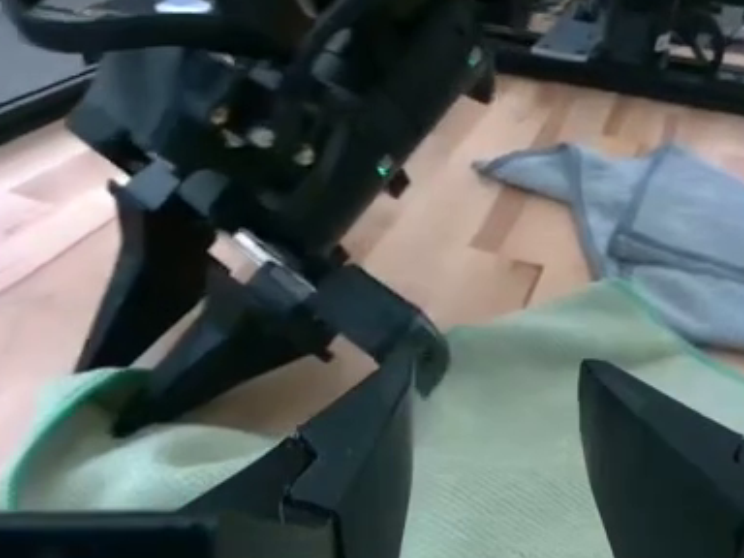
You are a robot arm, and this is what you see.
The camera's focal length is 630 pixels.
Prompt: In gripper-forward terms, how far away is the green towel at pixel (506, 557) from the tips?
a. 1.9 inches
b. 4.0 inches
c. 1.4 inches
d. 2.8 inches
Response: d.

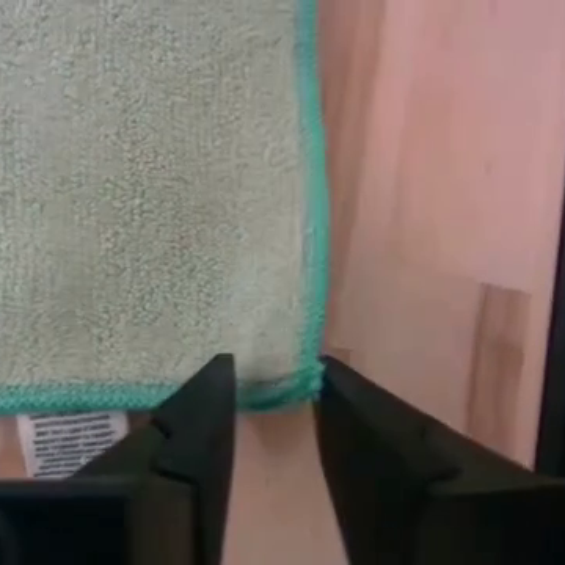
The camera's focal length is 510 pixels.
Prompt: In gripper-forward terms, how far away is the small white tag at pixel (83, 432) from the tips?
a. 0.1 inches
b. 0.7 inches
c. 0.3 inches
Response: b.

